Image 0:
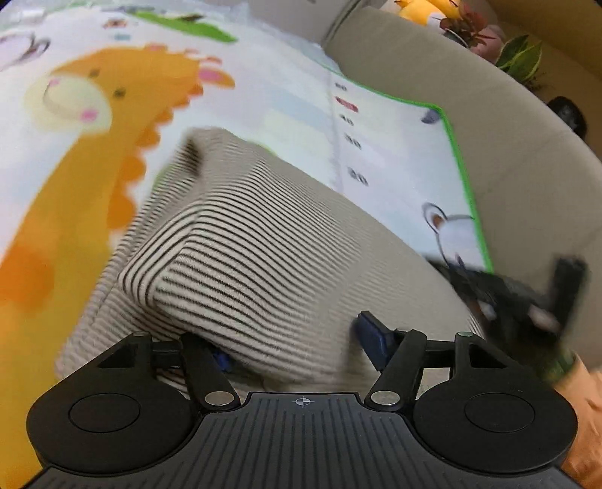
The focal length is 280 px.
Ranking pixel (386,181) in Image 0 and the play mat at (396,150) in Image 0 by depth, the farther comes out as the play mat at (396,150) in Image 0.
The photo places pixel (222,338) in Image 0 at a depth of 95 millimetres.
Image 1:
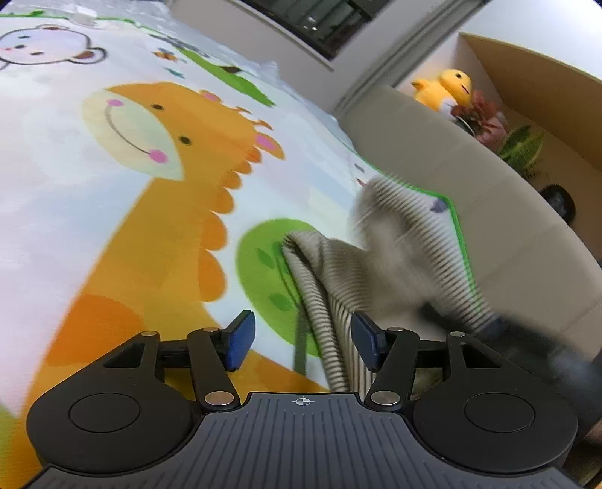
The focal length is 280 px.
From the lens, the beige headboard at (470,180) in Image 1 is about 618 millimetres away.
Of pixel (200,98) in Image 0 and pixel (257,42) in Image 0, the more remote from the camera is pixel (257,42) in Image 0.
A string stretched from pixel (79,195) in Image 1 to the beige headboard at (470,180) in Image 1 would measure 762 millimetres.
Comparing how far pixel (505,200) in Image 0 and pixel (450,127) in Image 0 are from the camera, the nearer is pixel (505,200) in Image 0.
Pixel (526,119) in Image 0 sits 367 millimetres from the camera.
